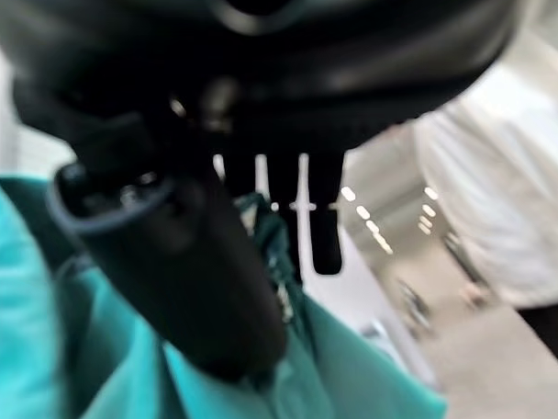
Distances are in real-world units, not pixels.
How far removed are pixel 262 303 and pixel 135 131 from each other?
0.156 ft

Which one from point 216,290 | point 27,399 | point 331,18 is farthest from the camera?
point 27,399

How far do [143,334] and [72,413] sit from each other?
0.128ft

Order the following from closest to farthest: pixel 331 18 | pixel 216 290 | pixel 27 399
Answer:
pixel 331 18 < pixel 216 290 < pixel 27 399

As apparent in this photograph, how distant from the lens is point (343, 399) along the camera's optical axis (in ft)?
0.286

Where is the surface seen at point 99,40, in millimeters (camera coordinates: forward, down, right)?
(43, -26, -28)

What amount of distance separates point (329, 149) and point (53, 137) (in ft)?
0.190

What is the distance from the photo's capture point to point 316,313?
0.322 feet

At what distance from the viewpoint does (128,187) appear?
56 mm

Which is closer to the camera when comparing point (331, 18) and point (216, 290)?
point (331, 18)

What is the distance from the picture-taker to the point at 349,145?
0.225ft

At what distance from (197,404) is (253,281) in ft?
0.111

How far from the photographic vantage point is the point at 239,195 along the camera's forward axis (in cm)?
12.3

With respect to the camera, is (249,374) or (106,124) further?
(249,374)

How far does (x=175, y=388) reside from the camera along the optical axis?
0.067 meters

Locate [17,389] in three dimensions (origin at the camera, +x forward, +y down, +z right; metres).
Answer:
(0.084, 0.056, -0.082)

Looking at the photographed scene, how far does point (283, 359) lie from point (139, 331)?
0.041 metres

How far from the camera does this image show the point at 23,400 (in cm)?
8.1

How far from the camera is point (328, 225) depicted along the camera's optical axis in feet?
0.432

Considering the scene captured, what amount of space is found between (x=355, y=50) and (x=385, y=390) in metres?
0.105

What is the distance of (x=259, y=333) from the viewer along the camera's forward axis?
0.070 m

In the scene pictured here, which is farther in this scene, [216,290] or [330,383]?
[330,383]

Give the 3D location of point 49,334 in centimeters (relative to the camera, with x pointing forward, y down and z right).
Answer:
(9.8, 4.4, -8.2)
